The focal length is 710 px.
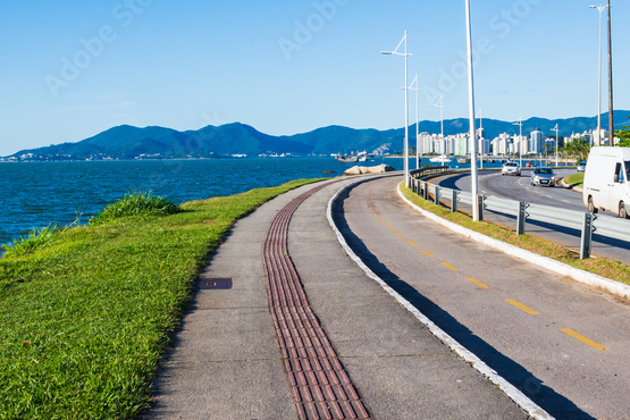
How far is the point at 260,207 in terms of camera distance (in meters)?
35.3

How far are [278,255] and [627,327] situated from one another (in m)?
9.83

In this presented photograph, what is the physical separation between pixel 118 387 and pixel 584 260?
9669 mm

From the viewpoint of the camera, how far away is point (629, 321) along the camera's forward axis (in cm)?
958

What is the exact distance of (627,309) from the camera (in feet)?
33.9

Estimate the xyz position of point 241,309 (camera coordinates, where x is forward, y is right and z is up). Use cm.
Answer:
(1137, -112, -156)

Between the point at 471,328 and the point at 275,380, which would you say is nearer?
the point at 275,380

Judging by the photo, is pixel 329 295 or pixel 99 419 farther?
pixel 329 295

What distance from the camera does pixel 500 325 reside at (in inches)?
388

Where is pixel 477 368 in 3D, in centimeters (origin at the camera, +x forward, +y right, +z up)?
(756, 176, -172)

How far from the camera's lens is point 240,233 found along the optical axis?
2337cm

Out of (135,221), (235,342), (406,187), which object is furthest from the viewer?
(406,187)

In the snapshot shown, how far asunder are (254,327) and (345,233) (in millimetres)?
13326

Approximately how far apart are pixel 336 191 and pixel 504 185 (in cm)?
1555

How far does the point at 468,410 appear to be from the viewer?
6368mm

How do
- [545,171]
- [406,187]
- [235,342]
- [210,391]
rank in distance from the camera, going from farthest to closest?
1. [545,171]
2. [406,187]
3. [235,342]
4. [210,391]

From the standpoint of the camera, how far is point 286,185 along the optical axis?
188 feet

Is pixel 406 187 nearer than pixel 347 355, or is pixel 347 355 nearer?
pixel 347 355

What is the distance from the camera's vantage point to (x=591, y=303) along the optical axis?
1086 cm

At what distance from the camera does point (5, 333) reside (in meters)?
9.57

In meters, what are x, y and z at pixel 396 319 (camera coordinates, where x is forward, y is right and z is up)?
(10.20, 1.18, -1.58)

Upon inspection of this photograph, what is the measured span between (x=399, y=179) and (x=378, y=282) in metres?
52.7

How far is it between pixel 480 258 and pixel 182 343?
9205mm
